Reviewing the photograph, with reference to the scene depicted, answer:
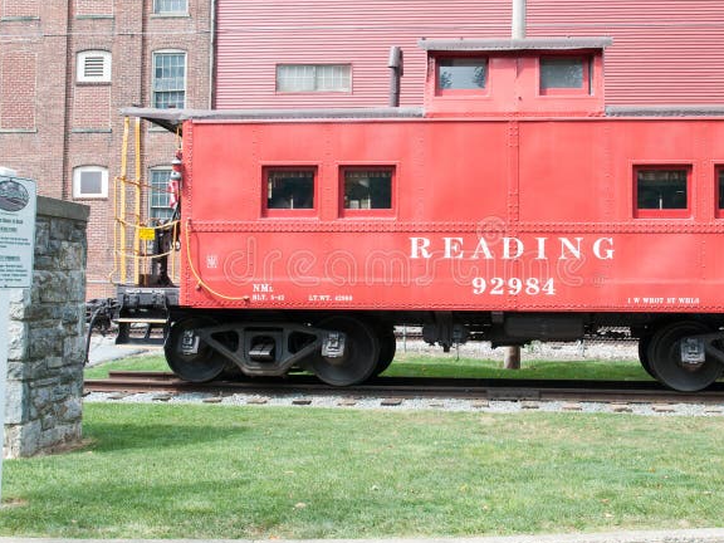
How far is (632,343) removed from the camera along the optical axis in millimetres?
17083

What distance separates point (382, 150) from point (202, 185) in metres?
2.35

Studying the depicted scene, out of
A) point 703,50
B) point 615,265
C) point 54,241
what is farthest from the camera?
point 703,50

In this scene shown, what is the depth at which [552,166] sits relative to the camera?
10.2 metres

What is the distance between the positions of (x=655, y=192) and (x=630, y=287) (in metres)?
1.19

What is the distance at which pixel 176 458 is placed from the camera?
675cm

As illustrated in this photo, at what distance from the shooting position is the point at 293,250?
1067cm

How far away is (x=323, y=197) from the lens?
1061 centimetres

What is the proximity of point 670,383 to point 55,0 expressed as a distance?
69.6 feet

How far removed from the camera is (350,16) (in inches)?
878

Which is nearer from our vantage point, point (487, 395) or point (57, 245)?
point (57, 245)

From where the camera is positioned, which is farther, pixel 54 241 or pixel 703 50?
pixel 703 50

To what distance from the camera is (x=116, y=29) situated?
24680mm

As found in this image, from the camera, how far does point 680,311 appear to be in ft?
32.7

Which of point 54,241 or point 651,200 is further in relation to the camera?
point 651,200

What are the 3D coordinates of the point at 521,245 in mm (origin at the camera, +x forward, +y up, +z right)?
(10233, 313, 1930)

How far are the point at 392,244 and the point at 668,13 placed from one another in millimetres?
14195

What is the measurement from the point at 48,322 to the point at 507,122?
5776mm

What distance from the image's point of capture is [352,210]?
10.6 metres

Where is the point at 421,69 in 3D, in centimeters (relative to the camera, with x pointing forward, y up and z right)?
(2165, 517, 153)

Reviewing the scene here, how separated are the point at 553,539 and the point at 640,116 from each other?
6845mm

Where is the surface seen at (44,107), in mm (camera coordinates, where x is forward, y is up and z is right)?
(25004, 4733, -9121)

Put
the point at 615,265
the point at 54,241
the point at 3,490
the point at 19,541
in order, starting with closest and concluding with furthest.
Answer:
1. the point at 19,541
2. the point at 3,490
3. the point at 54,241
4. the point at 615,265
